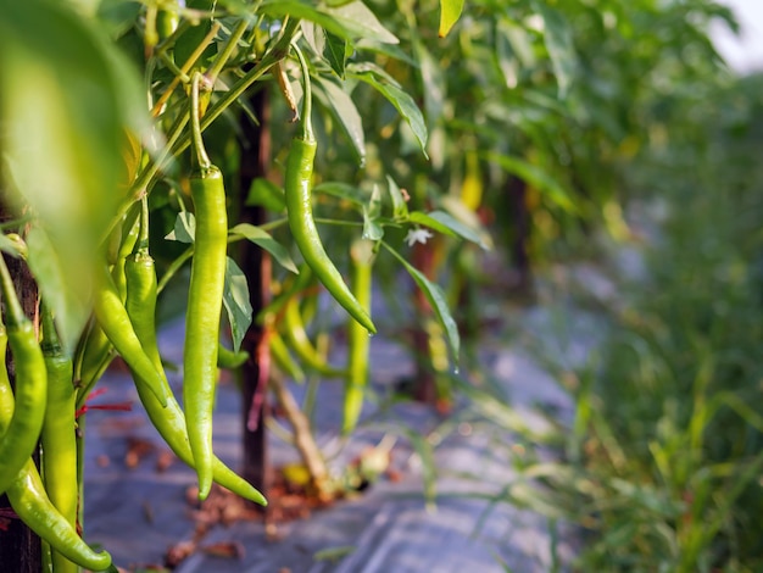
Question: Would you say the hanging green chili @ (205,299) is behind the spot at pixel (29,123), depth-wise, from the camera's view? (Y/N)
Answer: Y

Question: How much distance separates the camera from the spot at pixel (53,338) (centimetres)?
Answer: Close to 43.0 centimetres.

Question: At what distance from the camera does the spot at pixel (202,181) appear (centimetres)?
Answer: Depth: 42.6 centimetres.

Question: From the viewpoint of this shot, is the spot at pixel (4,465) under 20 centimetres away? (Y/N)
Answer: N

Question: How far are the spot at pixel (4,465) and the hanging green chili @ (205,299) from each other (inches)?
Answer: The distance is about 3.6 inches.

